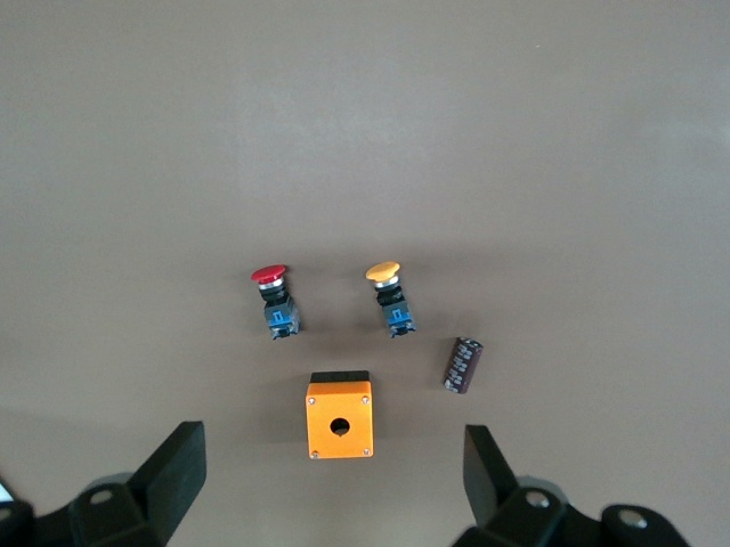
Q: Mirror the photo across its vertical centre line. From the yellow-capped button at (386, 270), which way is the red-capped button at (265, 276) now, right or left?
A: right
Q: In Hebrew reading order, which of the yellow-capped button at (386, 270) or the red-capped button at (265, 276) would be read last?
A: the red-capped button
